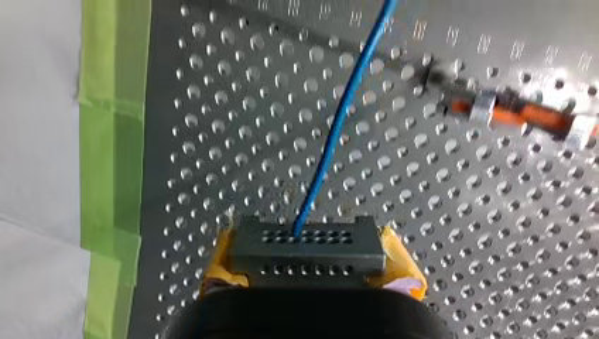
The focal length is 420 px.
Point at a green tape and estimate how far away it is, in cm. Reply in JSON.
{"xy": [115, 17], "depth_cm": 29.0}
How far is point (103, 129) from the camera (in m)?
0.317
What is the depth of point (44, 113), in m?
0.322
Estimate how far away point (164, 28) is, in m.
0.288
